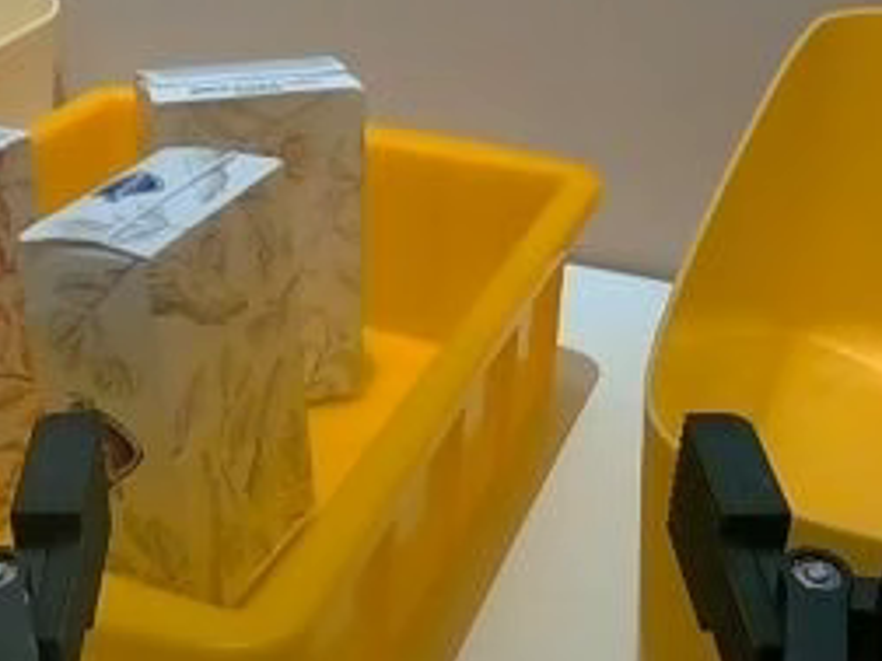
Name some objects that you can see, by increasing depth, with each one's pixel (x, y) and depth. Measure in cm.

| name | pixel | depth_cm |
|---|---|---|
| small patterned box | [162, 299] | 28.5 |
| small patterned box | [302, 113] | 38.4 |

